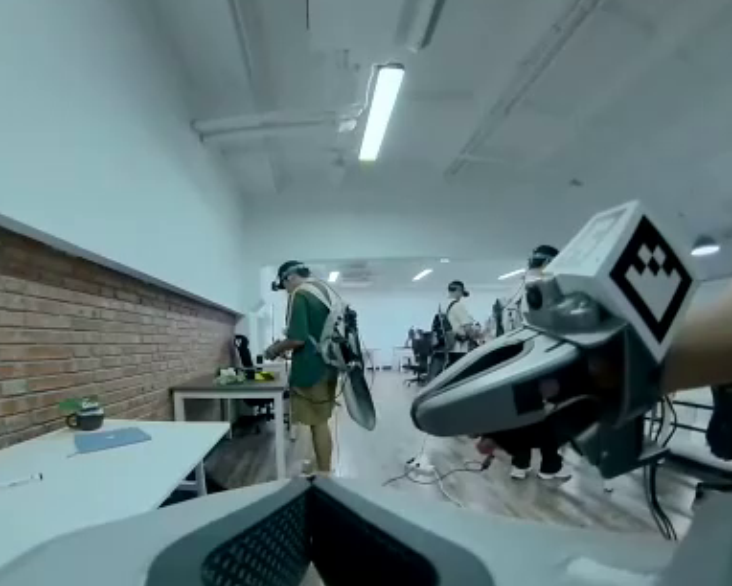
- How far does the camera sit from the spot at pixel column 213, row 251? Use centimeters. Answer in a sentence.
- Relative to the camera, the spot at pixel column 213, row 251 sits at a depth of 241.6cm.
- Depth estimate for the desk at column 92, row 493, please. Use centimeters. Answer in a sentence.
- In this image, the depth of the desk at column 92, row 493 is roughly 31.1cm.
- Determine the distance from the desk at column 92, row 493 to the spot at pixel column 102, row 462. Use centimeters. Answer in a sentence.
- Measured in 3D, the distance from the desk at column 92, row 493 to the spot at pixel column 102, row 462 is 17.3cm.
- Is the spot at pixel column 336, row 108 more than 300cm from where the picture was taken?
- no
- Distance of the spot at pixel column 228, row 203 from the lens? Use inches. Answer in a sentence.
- The distance from the camera to the spot at pixel column 228, row 203 is 116.1in.
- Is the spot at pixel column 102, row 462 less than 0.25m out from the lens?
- no
